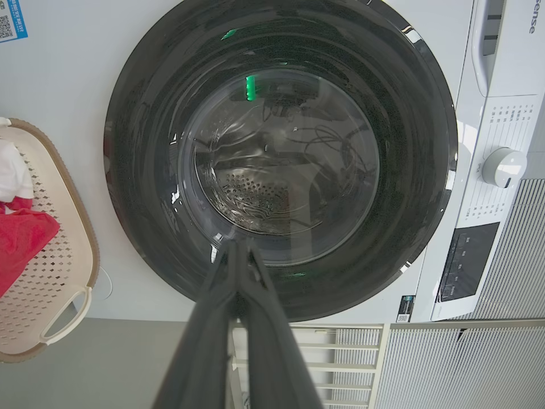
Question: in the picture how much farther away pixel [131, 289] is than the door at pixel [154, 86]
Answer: 173 mm

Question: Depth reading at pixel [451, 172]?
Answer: 347 mm

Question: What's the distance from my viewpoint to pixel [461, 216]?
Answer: 435 mm

